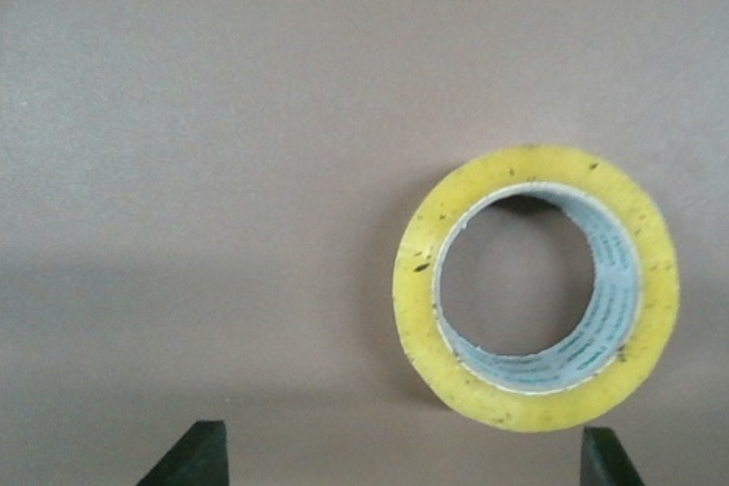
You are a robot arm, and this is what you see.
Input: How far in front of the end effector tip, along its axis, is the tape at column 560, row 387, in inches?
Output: 2.5 in.
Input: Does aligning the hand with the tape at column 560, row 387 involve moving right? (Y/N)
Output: Y
